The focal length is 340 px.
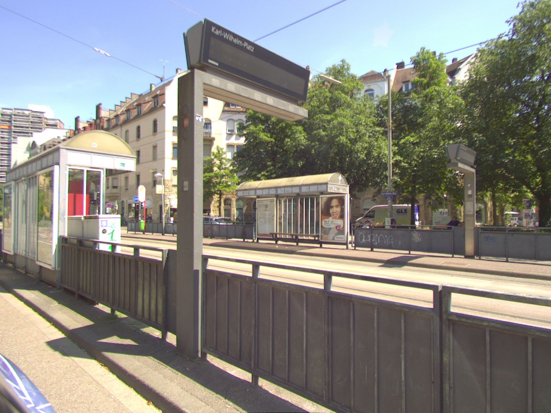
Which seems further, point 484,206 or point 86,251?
point 484,206

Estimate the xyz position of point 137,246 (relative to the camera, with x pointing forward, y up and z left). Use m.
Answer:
(4.05, -0.45, 1.60)

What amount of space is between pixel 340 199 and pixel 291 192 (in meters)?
1.92

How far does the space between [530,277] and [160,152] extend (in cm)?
4353

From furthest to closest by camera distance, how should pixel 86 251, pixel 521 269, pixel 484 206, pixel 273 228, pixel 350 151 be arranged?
pixel 484 206, pixel 350 151, pixel 273 228, pixel 521 269, pixel 86 251

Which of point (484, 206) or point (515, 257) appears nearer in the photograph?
point (515, 257)

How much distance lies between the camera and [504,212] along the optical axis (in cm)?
4081

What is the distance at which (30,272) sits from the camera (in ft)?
25.7

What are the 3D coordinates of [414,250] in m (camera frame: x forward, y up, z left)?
(11.42, -1.45, -4.69)

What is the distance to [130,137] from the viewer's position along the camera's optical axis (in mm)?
51893

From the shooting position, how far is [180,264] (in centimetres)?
1056

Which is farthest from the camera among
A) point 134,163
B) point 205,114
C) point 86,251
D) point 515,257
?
point 515,257

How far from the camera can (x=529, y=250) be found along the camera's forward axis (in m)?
9.22

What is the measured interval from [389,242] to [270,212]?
19.8 feet

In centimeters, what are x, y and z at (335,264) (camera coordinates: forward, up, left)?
(1043, -172, -183)

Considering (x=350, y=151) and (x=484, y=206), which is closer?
(x=350, y=151)

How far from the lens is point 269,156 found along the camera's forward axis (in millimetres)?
29551

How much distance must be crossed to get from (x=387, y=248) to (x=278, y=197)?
5.76m

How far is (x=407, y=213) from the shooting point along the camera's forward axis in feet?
99.2

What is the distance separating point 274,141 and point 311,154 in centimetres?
389

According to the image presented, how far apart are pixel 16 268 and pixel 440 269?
36.0ft

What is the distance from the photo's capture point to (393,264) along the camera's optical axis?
9920mm

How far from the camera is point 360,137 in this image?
23.7 m
